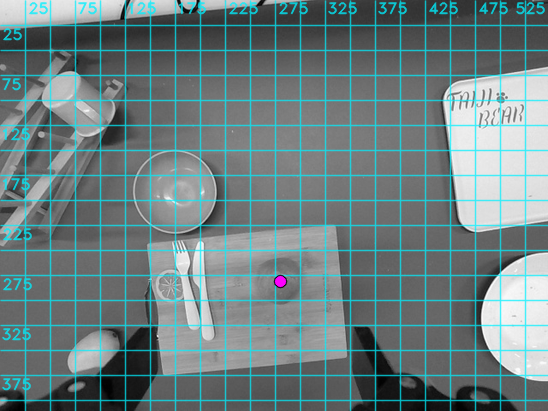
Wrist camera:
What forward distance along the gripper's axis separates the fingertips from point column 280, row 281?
35.0 cm

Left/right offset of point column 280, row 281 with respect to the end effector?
Right: 1.5 cm

